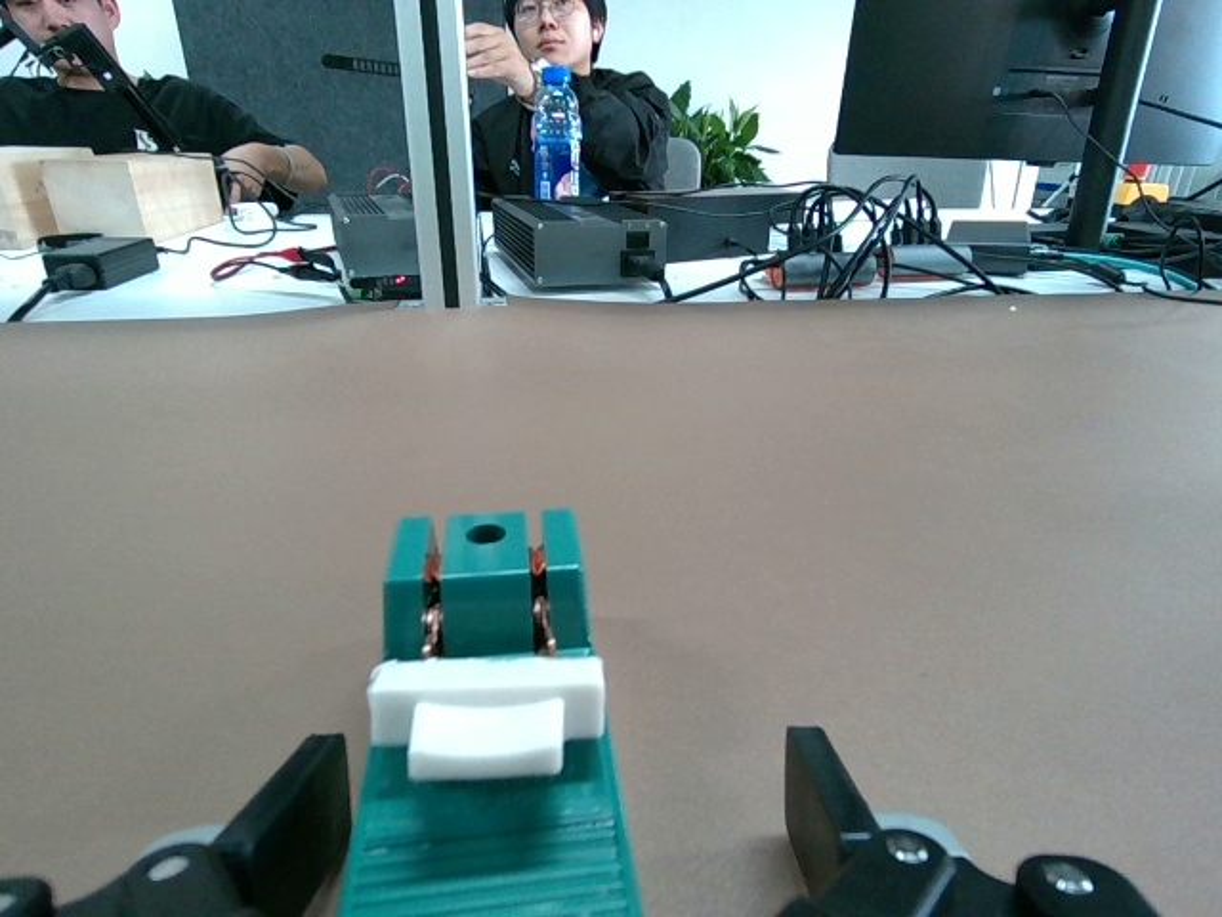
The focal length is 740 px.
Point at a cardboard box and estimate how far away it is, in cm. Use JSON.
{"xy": [159, 195], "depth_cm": 87.2}
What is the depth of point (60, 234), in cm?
85.2
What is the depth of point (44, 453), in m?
0.31
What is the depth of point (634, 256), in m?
0.62
